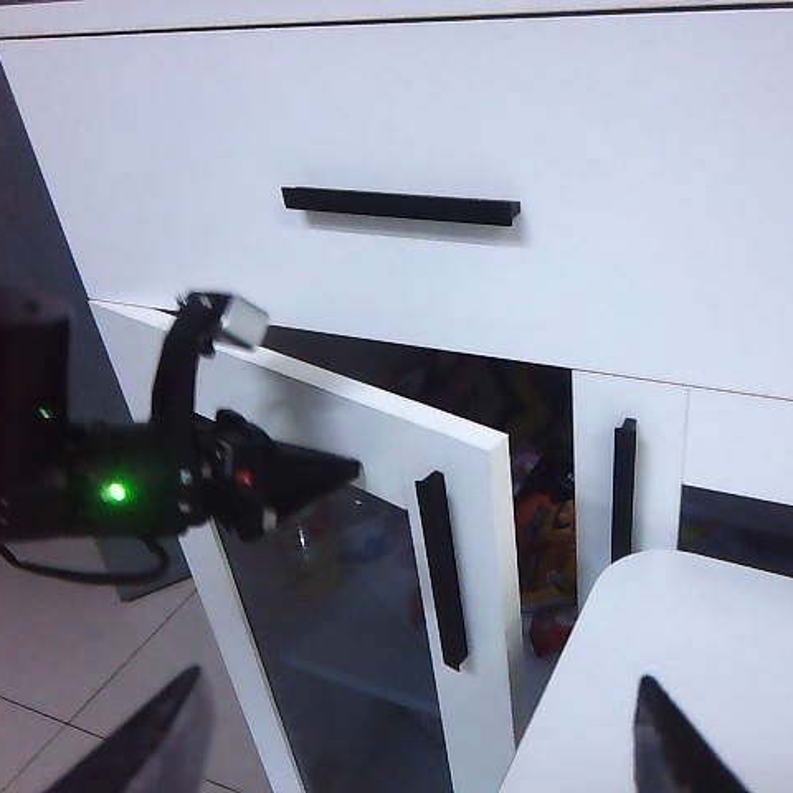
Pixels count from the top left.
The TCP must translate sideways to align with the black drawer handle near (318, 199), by 0.099m to the left.
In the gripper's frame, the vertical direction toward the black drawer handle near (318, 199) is down.
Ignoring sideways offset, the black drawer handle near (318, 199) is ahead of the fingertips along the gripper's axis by 0.369m.
